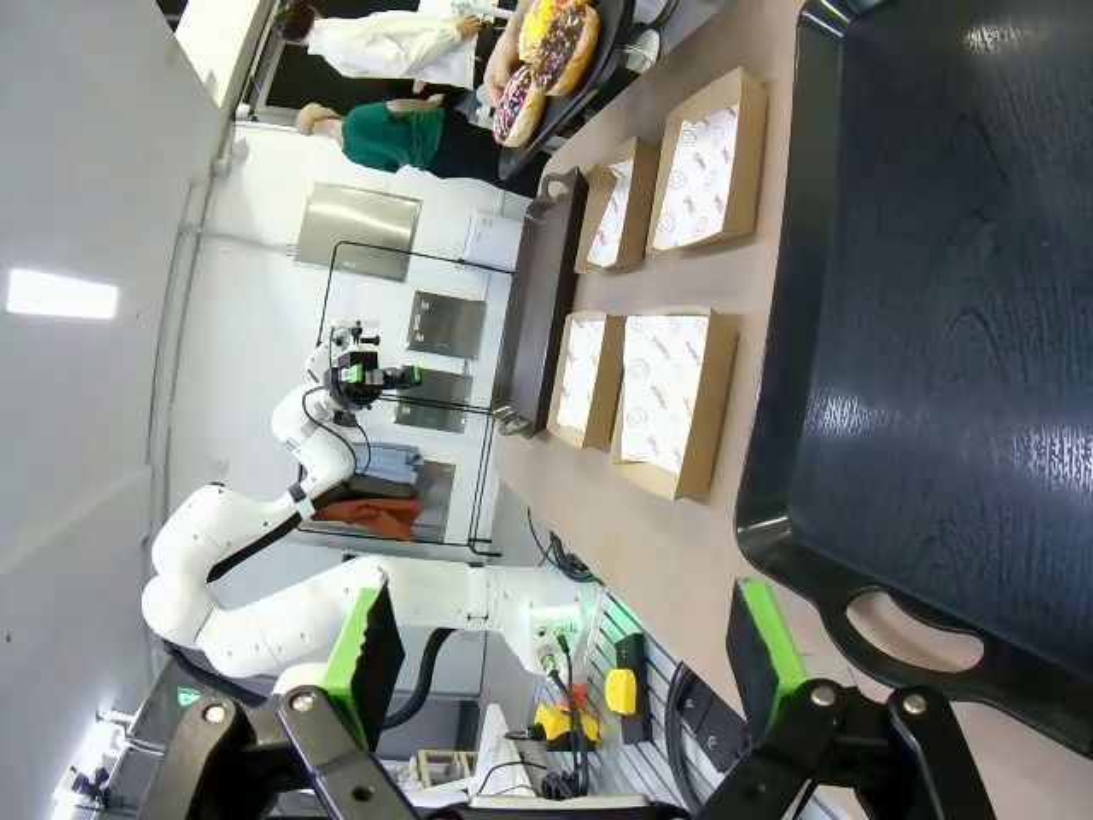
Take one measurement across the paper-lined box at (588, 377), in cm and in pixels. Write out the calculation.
Actual span ≈ 14.7 cm
Edge pixels: (576, 446), (599, 314)
Span in pixels = sqrt((599 - 576)^2 + (446 - 314)^2) = 134 px
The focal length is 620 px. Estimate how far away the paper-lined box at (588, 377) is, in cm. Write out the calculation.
Depth = focal length * actual span / span in pixels = 620 * 14.7 / 134 = 68.0 cm
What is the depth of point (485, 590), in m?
0.953
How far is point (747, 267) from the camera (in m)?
0.436
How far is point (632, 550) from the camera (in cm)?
54.7
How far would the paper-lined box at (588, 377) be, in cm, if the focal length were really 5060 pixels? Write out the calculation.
Depth = focal length * actual span / span in pixels = 5060 * 14.7 / 134 = 555.1 cm
